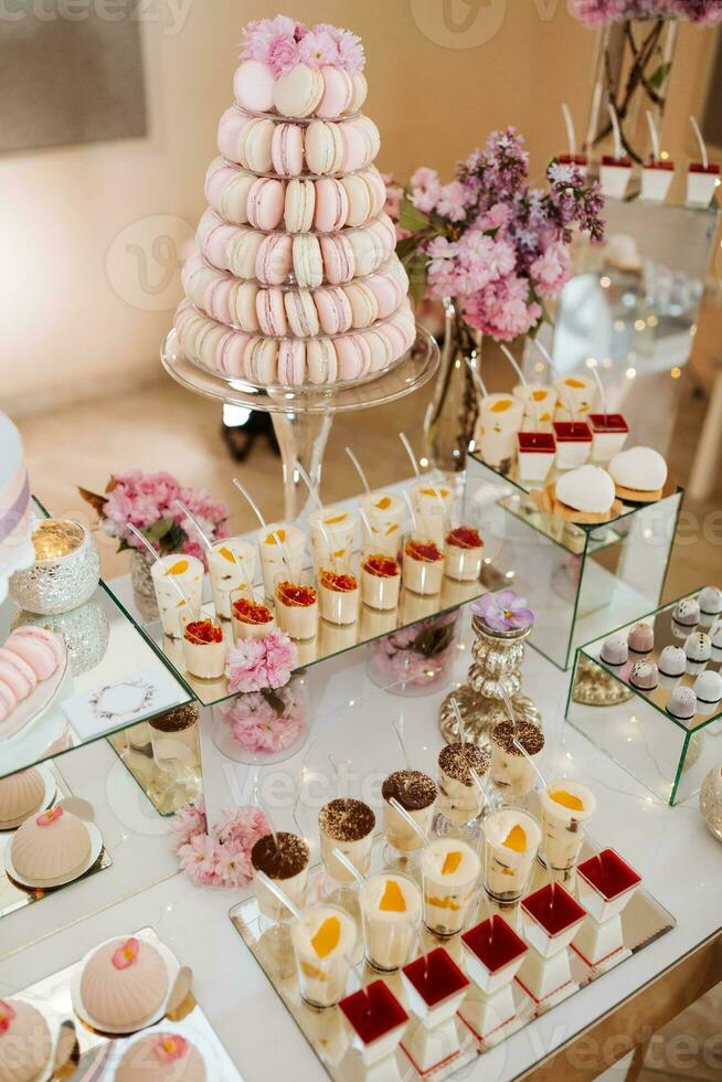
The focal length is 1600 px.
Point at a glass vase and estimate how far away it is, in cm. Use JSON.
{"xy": [453, 394], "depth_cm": 192.5}
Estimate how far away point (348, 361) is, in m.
1.511
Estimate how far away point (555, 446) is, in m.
1.742
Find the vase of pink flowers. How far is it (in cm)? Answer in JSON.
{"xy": [488, 264], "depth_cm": 171.7}
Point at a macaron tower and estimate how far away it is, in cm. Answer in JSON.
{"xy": [295, 224], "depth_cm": 145.0}
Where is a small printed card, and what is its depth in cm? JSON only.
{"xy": [124, 702], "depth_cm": 139.7}
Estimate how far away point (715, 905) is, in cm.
146.3
